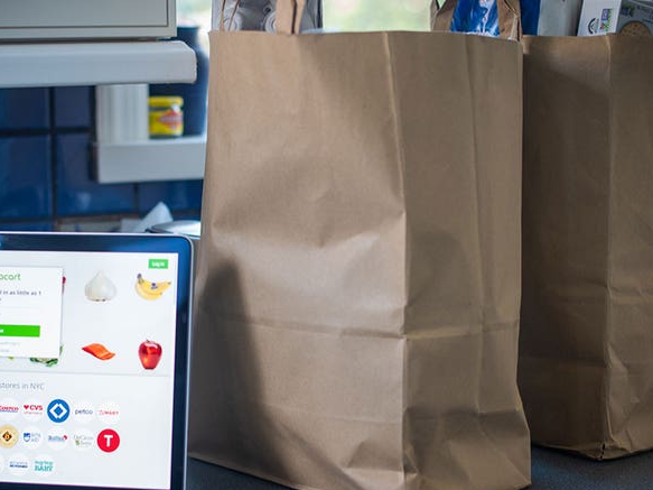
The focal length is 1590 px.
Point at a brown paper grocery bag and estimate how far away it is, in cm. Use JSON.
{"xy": [623, 237], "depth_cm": 149.7}
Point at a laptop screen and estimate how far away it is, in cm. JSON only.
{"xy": [1, 362], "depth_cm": 144.5}
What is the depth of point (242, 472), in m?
1.514
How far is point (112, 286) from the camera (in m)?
1.437
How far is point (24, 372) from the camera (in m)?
1.442
